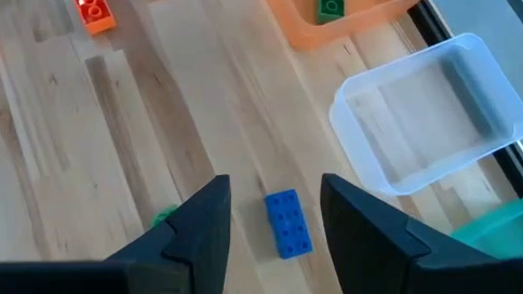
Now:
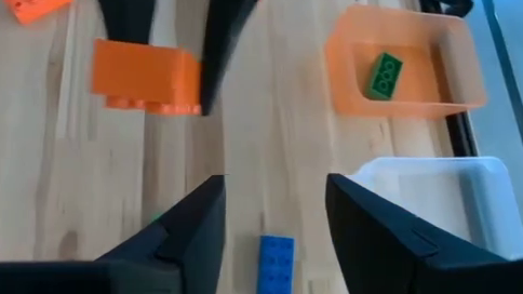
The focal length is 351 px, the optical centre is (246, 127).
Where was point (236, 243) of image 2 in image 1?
[242, 213]
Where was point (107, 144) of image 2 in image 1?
[83, 168]
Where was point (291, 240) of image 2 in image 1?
[292, 191]
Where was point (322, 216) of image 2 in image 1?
[317, 155]
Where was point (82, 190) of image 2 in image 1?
[77, 220]
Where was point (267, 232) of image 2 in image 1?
[267, 192]
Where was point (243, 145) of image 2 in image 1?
[215, 118]
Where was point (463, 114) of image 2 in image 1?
[423, 1]
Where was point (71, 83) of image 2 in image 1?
[26, 125]
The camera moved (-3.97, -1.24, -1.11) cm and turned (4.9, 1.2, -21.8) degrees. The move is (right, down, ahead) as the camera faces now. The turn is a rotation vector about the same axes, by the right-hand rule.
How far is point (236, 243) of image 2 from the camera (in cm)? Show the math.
Match in image 1: (242, 213)
Lens distortion: small
Without the rotation = (242, 213) rotated by (-4.9, -1.2, 21.8) degrees = (196, 236)
Shift in x = 196 - 236 = -40 px
Pixels from centre = 196 - 246 = -50 px
Depth = (focal length * move right - pixels from centre * move ahead) / shift = (351 * (-3.97) - (-50) * (-1.11)) / (-40) = (-1393.47 - 55.5) / (-40) = -1448.97 / (-40) = 36.2 cm
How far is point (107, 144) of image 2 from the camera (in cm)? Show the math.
Match in image 1: (83, 168)
Lens distortion: small
Without the rotation = (83, 168) rotated by (-4.9, -1.2, 21.8) degrees = (64, 132)
Shift in x = 64 - 107 = -43 px
Pixels from centre = 64 - 246 = -182 px
Depth = (focal length * move right - pixels from centre * move ahead) / shift = (351 * (-3.97) - (-182) * (-1.11)) / (-43) = (-1393.47 - 202.02) / (-43) = -1595.49 / (-43) = 37.1 cm
